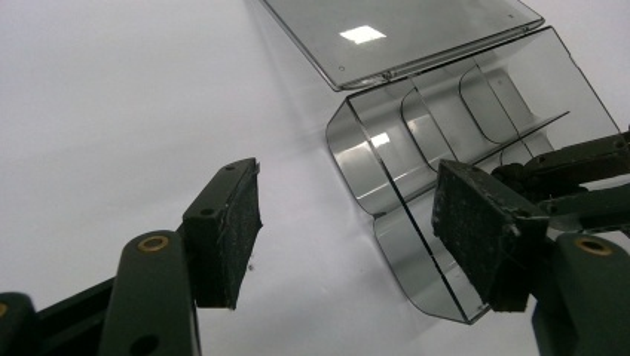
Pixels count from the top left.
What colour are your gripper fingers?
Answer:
Black or very dark grey.
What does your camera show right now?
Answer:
My two gripper fingers are open above a white surface, with an open, see-through grey plastic box with dividers beside and partly behind the right one.
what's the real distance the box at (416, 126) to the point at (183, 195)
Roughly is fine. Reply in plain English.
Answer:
Straight-line distance, the box at (416, 126) to the point at (183, 195): 6 inches.
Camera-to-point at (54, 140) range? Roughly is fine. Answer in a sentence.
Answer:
Relative to the camera, the point at (54, 140) sits at a depth of 6 inches.
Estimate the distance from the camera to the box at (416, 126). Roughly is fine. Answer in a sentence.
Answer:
The box at (416, 126) lies at roughly 9 inches from the camera.
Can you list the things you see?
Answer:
I see an open clear plastic box with a lid and dividers, my two gripper fingers, and a white surface.
